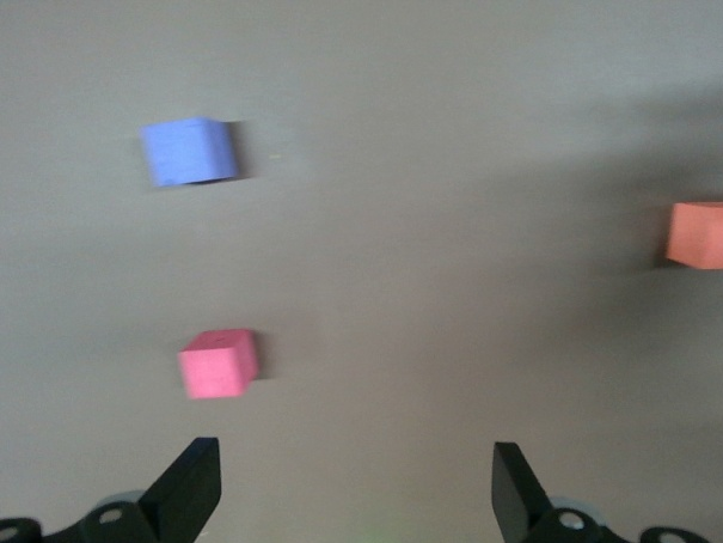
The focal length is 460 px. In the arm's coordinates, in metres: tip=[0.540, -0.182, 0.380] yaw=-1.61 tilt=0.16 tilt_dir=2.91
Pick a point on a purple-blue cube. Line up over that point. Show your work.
Purple-blue cube: at (187, 151)
Where the gripper would land: (387, 265)
Offset right in the picture ≈ -0.192 m
Offset up in the picture ≈ 0.129 m
Picture right, in the arm's axes = (cos(yaw), sin(yaw)) = (cos(-1.61), sin(-1.61)) = (-0.039, -0.999)
Picture up, in the arm's axes = (-sin(yaw), cos(yaw)) = (0.999, -0.039)
Move = offset right · picture right + offset up · picture up = -0.192 · (-0.039, -0.999) + 0.129 · (0.999, -0.039) = (0.136, 0.187) m
Goal = tip + move = (0.540, -0.182) + (0.136, 0.187) = (0.676, 0.005) m
Length of the move = √(0.136² + 0.187²) = 0.231 m
Lined up already (within 0.02 m)? 0.231 ≥ 0.02, so no
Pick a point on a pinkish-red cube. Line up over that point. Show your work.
Pinkish-red cube: at (218, 362)
Where the gripper would land: (387, 265)
Offset right in the picture ≈ -0.186 m
Offset up in the picture ≈ -0.095 m
Picture right, in the arm's axes = (cos(yaw), sin(yaw)) = (cos(-1.61), sin(-1.61)) = (-0.039, -0.999)
Picture up, in the arm's axes = (-sin(yaw), cos(yaw)) = (0.999, -0.039)
Move = offset right · picture right + offset up · picture up = -0.186 · (-0.039, -0.999) + (-0.095) · (0.999, -0.039) = (-0.088, 0.190) m
Goal = tip + move = (0.540, -0.182) + (-0.088, 0.190) = (0.452, 0.008) m
Length of the move = √((-0.088)² + 0.190²) = 0.209 m
Lined up already (within 0.02 m)? 0.209 ≥ 0.02, so no
